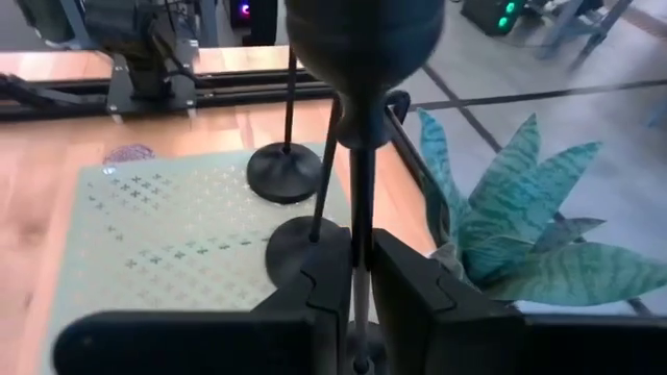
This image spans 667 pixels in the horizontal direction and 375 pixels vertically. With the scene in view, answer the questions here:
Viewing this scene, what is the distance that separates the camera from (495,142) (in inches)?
78.02

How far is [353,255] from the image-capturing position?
0.325ft

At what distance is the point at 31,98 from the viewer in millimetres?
462

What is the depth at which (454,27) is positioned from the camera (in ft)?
9.665

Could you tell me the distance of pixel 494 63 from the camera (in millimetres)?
2642

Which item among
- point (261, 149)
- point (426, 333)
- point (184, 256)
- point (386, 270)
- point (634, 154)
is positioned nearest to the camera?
point (426, 333)

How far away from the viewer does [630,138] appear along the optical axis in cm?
224.5

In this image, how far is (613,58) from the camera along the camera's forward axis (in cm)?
302.4

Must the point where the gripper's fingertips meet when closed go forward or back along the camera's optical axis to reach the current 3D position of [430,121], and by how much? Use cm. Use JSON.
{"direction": "forward", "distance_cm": 12.8}

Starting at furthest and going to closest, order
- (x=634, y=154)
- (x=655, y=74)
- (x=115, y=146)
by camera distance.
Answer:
(x=655, y=74) → (x=634, y=154) → (x=115, y=146)

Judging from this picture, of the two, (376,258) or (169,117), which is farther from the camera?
(169,117)

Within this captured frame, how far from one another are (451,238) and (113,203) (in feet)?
0.863

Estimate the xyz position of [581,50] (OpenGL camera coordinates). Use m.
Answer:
(2.283, 1.233, -3.065)

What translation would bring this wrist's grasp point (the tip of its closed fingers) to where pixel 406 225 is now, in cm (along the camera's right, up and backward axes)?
(9.2, -3.7, -35.3)

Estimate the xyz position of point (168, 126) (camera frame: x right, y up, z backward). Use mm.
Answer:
(-251, 90, -517)

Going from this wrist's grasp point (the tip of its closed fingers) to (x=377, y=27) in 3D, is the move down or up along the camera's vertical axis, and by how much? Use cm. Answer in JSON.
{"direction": "up", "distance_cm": 5.1}

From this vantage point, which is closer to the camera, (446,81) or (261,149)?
(261,149)

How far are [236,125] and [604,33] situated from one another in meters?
3.694

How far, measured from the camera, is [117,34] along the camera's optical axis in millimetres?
421

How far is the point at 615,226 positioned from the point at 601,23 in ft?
6.961

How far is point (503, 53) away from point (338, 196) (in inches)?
120.16

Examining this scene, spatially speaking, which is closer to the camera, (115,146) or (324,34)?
(324,34)

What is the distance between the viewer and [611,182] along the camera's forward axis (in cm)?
191.5

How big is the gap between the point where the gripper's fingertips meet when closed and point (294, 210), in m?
0.181

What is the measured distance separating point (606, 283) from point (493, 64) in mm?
2833

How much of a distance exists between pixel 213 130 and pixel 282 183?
293 mm

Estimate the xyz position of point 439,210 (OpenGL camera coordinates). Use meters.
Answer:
(0.084, -0.020, -0.265)
